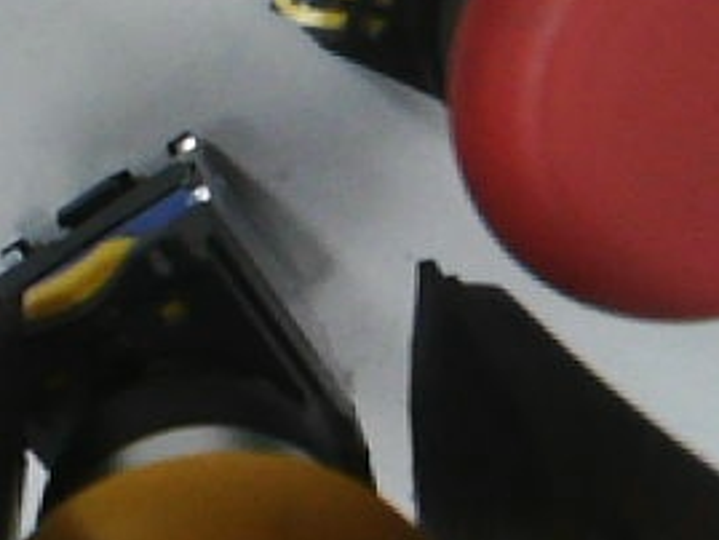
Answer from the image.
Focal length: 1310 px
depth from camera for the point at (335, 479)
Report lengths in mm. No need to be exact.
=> 106
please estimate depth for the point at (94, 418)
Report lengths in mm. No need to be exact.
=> 126
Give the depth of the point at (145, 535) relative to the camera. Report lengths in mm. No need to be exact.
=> 99
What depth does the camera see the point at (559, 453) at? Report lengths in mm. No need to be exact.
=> 96
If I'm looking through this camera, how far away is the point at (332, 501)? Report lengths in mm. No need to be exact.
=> 105
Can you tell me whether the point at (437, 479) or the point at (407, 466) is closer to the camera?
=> point at (437, 479)
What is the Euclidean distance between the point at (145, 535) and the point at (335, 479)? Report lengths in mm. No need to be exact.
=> 16
